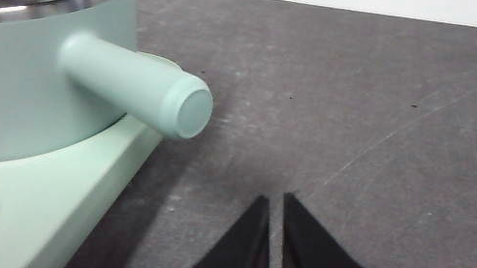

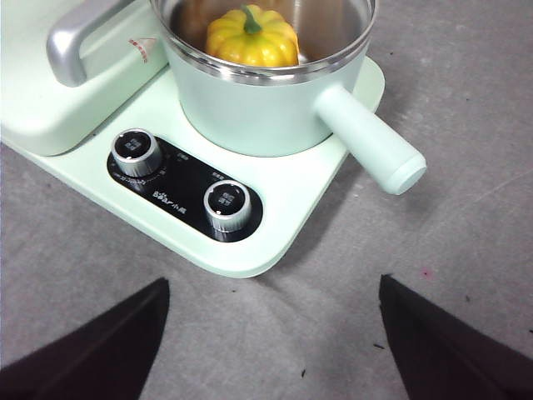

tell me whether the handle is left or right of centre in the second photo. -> Right.
